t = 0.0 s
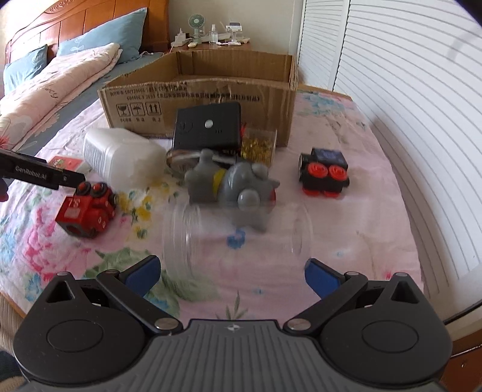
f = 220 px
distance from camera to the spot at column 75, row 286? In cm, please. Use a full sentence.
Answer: From the lens, the spot at column 75, row 286 is about 6.8 centimetres away.
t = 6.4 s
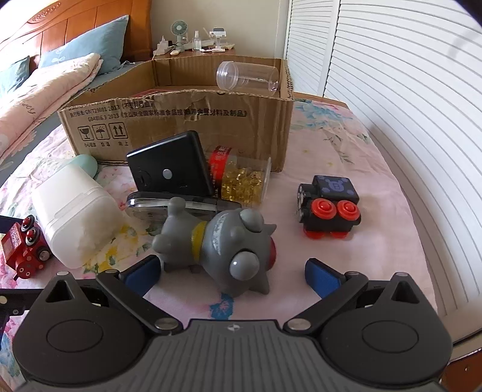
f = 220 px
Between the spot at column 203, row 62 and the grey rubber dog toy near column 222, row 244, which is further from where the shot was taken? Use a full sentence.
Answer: Between the grey rubber dog toy near column 222, row 244 and the spot at column 203, row 62, the object deeper in the scene is the spot at column 203, row 62.
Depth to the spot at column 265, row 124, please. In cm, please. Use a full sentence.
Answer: In this image, the depth of the spot at column 265, row 124 is roughly 17.3 centimetres.
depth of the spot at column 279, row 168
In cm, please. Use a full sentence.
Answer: The camera's distance to the spot at column 279, row 168 comes out to 20.7 centimetres.
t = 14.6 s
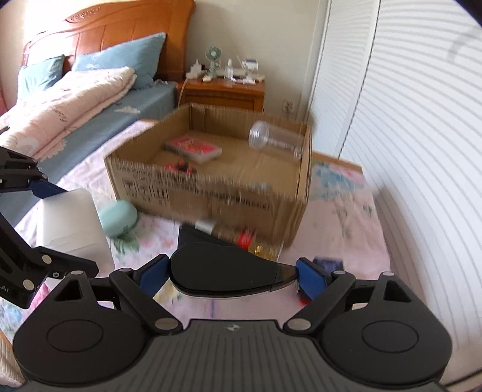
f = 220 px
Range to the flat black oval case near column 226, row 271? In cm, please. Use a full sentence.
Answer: The flat black oval case near column 226, row 271 sits 12.8 centimetres from the camera.
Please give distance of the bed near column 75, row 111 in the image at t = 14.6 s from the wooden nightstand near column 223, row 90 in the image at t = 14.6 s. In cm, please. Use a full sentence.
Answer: The vector from the bed near column 75, row 111 in the image at t = 14.6 s to the wooden nightstand near column 223, row 90 in the image at t = 14.6 s has a length of 72.5 centimetres.
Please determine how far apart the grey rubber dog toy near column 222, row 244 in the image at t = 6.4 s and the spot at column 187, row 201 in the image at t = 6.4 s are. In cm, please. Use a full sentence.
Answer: As the crow flies, the grey rubber dog toy near column 222, row 244 in the image at t = 6.4 s to the spot at column 187, row 201 in the image at t = 6.4 s is 4.6 centimetres.
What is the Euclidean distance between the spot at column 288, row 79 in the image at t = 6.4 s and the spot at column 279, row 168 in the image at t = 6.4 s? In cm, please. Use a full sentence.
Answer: The vector from the spot at column 288, row 79 in the image at t = 6.4 s to the spot at column 279, row 168 in the image at t = 6.4 s has a length of 10.1 centimetres.
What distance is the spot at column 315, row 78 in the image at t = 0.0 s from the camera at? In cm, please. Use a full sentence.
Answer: The distance between the lens and the spot at column 315, row 78 in the image at t = 0.0 s is 95.0 centimetres.
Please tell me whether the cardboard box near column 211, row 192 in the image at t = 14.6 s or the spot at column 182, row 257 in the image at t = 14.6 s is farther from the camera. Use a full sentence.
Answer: Of the cardboard box near column 211, row 192 in the image at t = 14.6 s and the spot at column 182, row 257 in the image at t = 14.6 s, the one with the larger depth is the cardboard box near column 211, row 192 in the image at t = 14.6 s.
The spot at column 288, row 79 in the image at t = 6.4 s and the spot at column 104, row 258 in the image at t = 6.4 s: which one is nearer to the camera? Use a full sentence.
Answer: Comparing how far the spot at column 288, row 79 in the image at t = 6.4 s and the spot at column 104, row 258 in the image at t = 6.4 s are from the camera, the nearer is the spot at column 104, row 258 in the image at t = 6.4 s.
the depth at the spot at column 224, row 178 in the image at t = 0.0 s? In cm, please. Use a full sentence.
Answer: Along the camera's viewing axis, the spot at column 224, row 178 in the image at t = 0.0 s is 17.7 centimetres out.
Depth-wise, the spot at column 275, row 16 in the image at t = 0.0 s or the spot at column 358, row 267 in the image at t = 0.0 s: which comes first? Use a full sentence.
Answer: Depth-wise, of the spot at column 275, row 16 in the image at t = 0.0 s and the spot at column 358, row 267 in the image at t = 0.0 s, the nearer is the spot at column 358, row 267 in the image at t = 0.0 s.
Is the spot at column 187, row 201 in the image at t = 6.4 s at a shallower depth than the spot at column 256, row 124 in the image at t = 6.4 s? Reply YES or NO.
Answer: YES
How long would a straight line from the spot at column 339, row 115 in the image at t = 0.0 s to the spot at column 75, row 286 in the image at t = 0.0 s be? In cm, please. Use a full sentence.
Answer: In the real scene, the spot at column 339, row 115 in the image at t = 0.0 s and the spot at column 75, row 286 in the image at t = 0.0 s are separated by 40.4 centimetres, point to point.
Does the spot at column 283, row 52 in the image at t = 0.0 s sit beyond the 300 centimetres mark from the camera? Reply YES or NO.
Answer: NO
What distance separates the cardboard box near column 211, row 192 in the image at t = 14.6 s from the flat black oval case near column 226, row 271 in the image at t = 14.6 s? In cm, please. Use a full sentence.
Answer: A straight line from the cardboard box near column 211, row 192 in the image at t = 14.6 s to the flat black oval case near column 226, row 271 in the image at t = 14.6 s would be 12.1 centimetres long.
